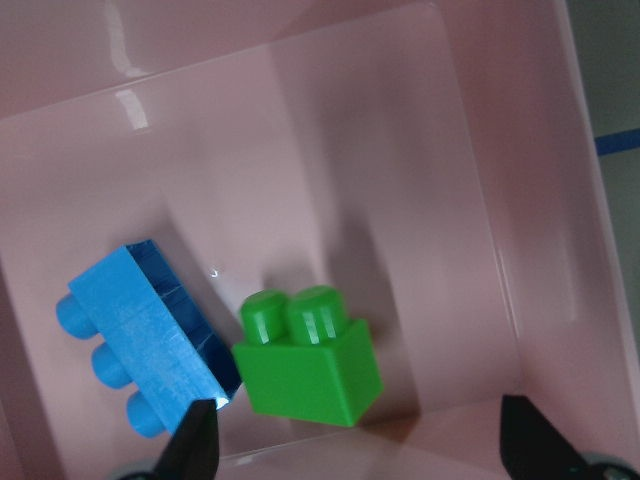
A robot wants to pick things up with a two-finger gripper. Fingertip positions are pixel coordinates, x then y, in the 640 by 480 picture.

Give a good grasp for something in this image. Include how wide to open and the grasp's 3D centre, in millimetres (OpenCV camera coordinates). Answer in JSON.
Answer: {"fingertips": [[302, 429], [321, 263]], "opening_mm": 89, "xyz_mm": [-5, 56, 243]}

